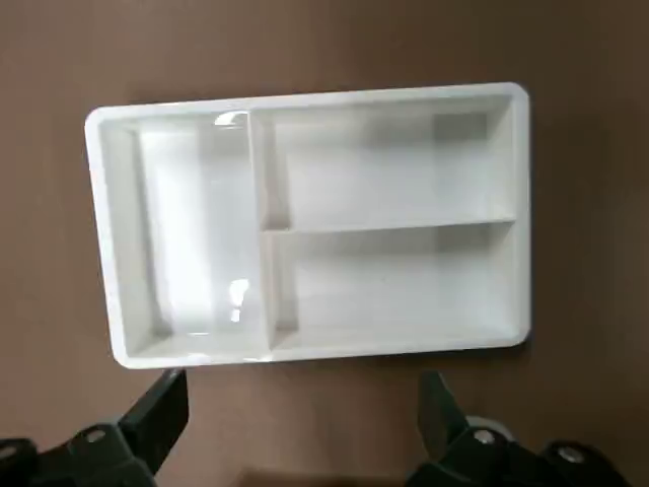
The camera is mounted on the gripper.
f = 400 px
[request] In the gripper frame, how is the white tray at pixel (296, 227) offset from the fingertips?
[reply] Left: 12 millimeters, then up: 52 millimeters, then forward: 95 millimeters.
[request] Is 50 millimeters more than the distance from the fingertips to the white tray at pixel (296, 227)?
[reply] No.
